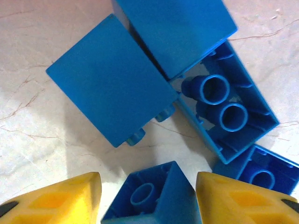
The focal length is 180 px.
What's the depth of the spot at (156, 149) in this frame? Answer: 105mm
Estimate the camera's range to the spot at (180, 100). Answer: 78mm
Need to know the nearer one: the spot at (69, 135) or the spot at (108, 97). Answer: the spot at (108, 97)
